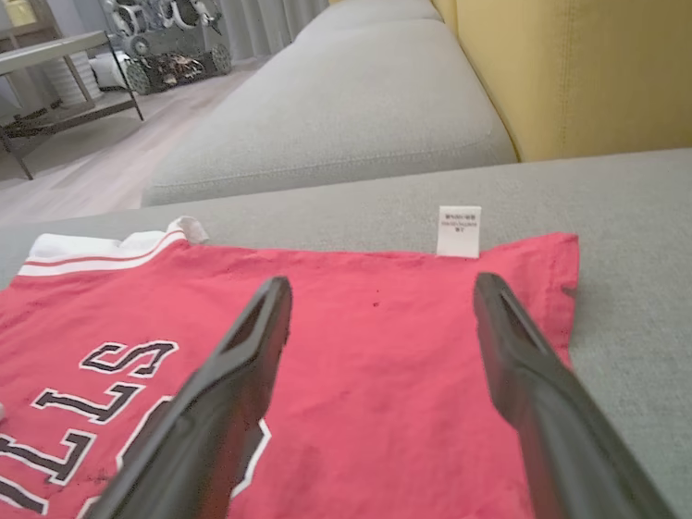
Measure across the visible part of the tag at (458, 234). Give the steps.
Actual size ≈ 3.1 cm
Opposite edges: (458, 256), (459, 206)
Size in the image = √((459 - 458)² + (256 - 206)²) = 50 px
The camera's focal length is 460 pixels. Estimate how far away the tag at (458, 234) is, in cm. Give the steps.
Depth = focal length × actual size / size in the image = 460 × 3.1 / 50 = 28.5 cm
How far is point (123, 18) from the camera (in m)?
3.223
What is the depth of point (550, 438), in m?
0.070
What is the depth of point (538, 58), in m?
0.535
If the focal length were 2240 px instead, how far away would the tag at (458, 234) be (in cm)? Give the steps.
Depth = focal length × actual size / size in the image = 2240 × 3.1 / 50 = 138.9 cm
